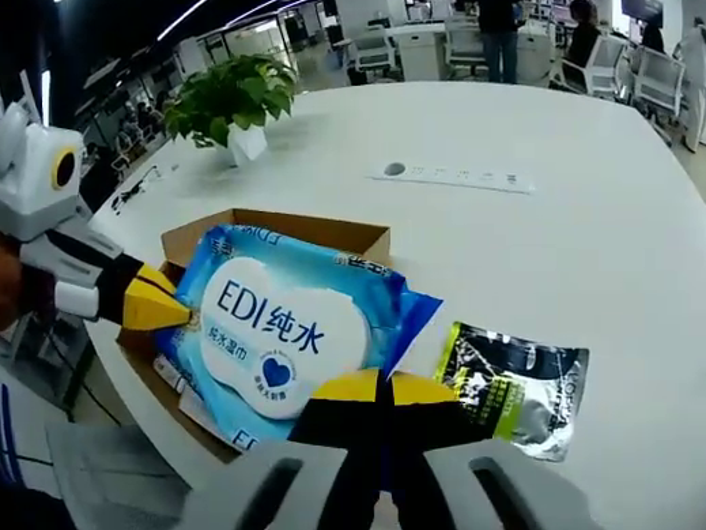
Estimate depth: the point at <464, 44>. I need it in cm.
211.5
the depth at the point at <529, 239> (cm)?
33.0
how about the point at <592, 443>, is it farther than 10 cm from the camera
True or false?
True.
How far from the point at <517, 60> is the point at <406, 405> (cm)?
302.4
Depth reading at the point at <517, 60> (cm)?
184.6
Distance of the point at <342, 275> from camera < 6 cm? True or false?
False.
